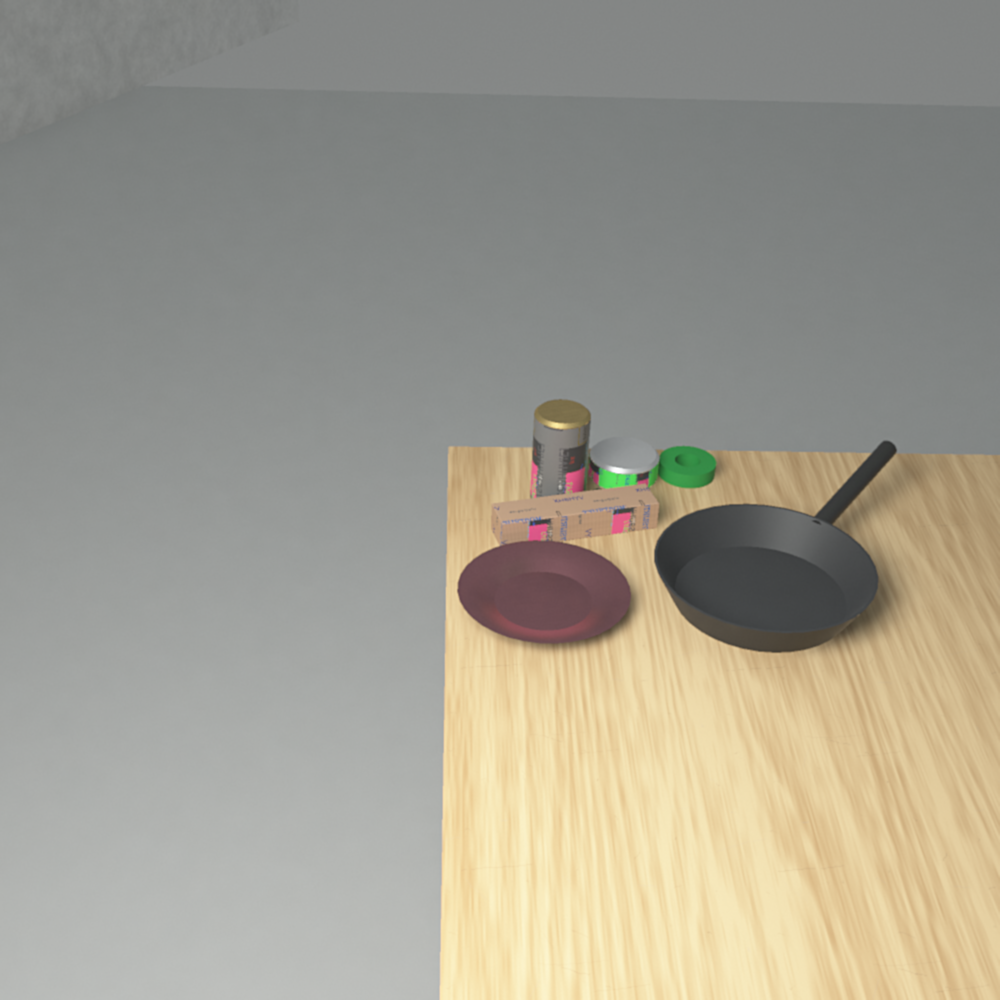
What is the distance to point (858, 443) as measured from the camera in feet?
11.69

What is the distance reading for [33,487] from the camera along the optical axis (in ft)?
10.76

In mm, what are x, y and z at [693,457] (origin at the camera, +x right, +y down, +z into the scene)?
(241, -53, 1798)

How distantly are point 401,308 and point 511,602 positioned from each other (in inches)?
105.43

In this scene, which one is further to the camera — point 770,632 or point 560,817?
point 770,632

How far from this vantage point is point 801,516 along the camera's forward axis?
1642 mm

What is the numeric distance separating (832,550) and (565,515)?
11.86 inches

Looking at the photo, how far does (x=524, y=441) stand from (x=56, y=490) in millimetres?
1099

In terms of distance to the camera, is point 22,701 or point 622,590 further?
point 22,701

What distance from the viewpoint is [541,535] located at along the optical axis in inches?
64.82

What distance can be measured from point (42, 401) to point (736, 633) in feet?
8.44

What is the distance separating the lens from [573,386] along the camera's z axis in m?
3.77

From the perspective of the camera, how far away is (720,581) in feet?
5.24

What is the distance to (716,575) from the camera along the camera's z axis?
1.61 meters

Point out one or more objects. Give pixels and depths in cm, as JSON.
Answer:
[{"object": "can", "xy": [560, 448], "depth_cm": 165.7}, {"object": "plate", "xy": [544, 591], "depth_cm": 157.1}]

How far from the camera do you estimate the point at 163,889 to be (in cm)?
229.9

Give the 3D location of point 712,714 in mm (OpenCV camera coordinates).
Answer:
(208, 210, 1415)

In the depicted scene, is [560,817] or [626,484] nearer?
[560,817]
